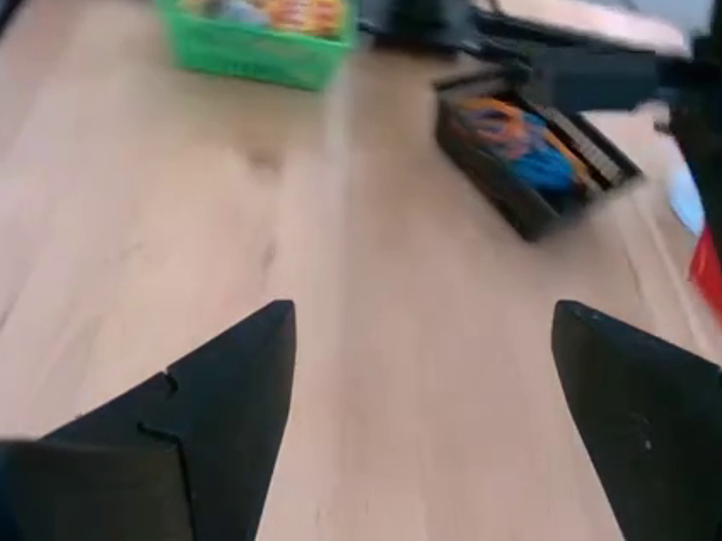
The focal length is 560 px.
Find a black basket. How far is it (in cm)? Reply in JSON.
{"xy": [536, 210], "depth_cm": 41.0}
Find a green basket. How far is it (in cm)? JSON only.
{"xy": [221, 46], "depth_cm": 44.8}
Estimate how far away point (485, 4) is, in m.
0.65
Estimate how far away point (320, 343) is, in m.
0.34
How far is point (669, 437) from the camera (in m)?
0.07
